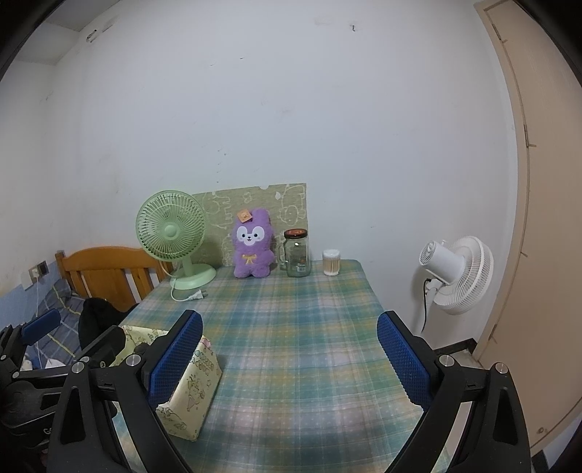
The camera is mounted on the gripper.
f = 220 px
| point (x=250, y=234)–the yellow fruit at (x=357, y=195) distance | No yellow fruit visible |
| point (x=209, y=67) distance to camera | 57.3cm |
| point (x=311, y=112) camera range | 64.2cm |
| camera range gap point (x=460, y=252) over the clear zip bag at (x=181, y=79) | No clear zip bag in view |
